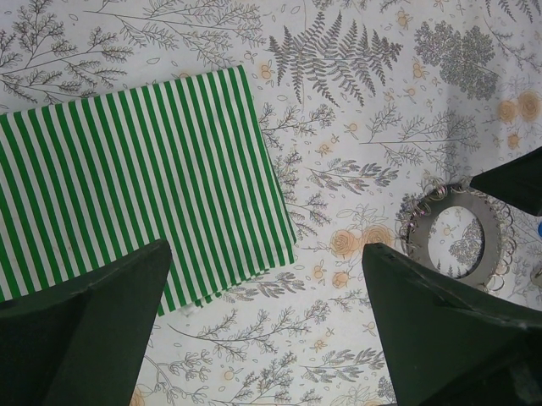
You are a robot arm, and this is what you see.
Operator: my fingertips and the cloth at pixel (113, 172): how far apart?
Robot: Approx. 18.4 cm
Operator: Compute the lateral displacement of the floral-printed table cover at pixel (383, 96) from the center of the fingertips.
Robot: Right by 12.5 cm
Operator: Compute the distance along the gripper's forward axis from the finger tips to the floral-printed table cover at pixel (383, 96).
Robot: Approx. 24.2 cm
